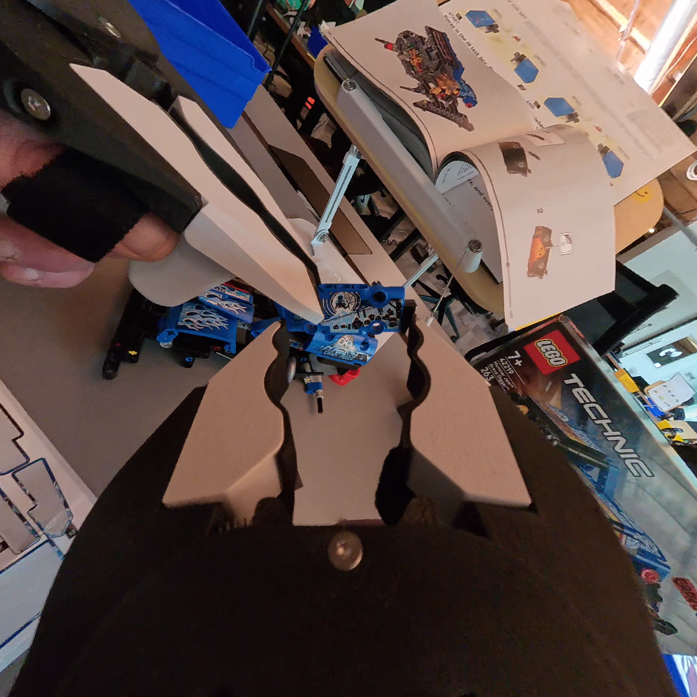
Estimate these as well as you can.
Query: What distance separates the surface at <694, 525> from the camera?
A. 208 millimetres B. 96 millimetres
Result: A
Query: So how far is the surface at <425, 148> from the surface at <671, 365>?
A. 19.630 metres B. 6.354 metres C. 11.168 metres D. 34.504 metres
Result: B
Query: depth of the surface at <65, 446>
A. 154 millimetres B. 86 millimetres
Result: A
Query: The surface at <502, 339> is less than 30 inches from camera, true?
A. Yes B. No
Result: B
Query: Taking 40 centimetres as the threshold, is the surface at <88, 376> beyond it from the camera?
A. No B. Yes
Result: A
